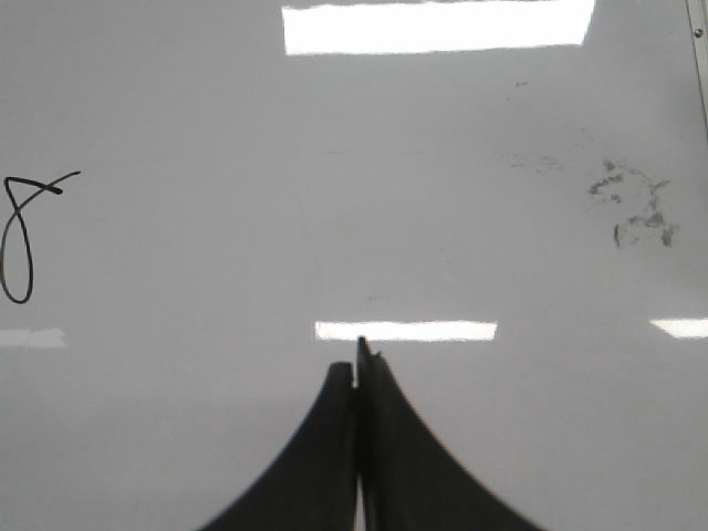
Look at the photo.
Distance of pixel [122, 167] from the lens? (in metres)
0.366 metres.
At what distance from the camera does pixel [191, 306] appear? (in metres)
0.346 metres.
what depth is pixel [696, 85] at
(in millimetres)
365 millimetres.
